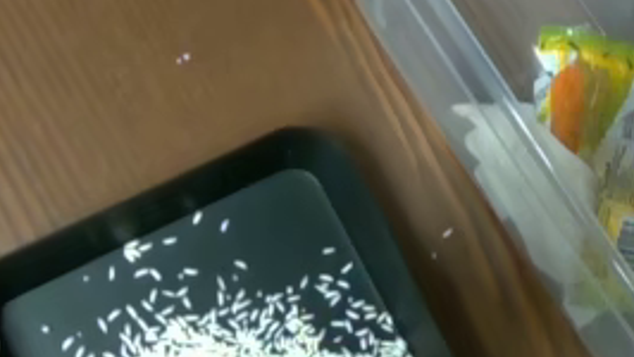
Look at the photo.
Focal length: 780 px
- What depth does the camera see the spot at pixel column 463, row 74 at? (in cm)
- 32.9 centimetres
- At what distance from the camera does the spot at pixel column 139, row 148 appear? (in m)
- 0.387 metres
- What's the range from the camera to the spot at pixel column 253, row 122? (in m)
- 0.396 metres
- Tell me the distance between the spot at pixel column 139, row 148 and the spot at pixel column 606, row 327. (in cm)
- 23.8 centimetres
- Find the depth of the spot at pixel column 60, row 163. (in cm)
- 38.2 centimetres
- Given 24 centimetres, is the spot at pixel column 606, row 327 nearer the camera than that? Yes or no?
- no
